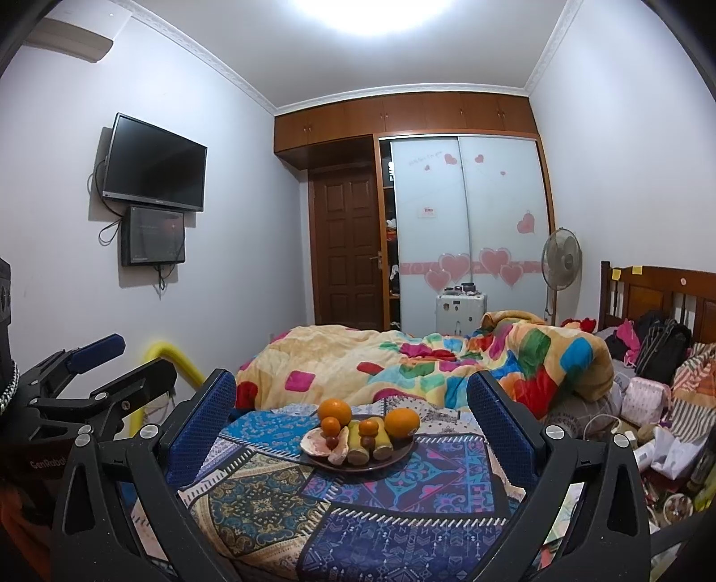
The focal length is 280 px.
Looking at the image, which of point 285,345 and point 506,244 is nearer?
point 285,345

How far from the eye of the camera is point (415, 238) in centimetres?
222.0

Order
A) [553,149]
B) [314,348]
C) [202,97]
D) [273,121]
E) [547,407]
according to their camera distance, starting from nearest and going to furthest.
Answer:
[547,407] < [314,348] < [202,97] < [553,149] < [273,121]

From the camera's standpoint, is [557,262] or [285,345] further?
[557,262]

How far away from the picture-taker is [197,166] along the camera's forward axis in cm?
134.4

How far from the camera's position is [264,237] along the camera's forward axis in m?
2.299

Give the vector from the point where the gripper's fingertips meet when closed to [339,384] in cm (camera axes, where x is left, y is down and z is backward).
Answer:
(3.3, 22.5, -67.1)

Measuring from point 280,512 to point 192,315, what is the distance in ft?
4.818

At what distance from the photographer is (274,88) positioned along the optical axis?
1.911 meters

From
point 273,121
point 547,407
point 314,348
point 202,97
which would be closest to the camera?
point 547,407

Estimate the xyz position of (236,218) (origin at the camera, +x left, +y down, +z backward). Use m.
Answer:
(0.856, -0.589, -1.901)

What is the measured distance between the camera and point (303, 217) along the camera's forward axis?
3049 millimetres

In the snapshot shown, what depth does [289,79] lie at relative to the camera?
179.6cm

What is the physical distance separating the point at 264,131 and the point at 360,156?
103.4 cm

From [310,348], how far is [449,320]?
1.195m

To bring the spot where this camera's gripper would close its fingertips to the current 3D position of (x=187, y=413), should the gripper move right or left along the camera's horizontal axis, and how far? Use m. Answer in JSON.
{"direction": "left", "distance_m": 0.058}

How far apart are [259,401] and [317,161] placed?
2638mm

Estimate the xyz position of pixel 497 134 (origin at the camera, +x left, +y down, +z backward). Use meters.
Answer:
(-1.284, -1.416, -1.858)

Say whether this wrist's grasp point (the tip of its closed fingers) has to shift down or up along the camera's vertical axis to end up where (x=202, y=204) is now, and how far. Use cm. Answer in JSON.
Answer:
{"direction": "up", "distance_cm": 59.4}

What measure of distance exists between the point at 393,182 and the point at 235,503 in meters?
2.369

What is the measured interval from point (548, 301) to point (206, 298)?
2.479 meters

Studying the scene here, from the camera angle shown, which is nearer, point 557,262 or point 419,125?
point 557,262

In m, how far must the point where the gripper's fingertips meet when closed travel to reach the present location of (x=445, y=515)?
0.296

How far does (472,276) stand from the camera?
6.906 ft

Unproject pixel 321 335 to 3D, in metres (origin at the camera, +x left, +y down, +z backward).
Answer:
(0.113, 0.156, -1.109)

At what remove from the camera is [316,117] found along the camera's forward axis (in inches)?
88.32

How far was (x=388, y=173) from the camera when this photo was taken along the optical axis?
2241mm
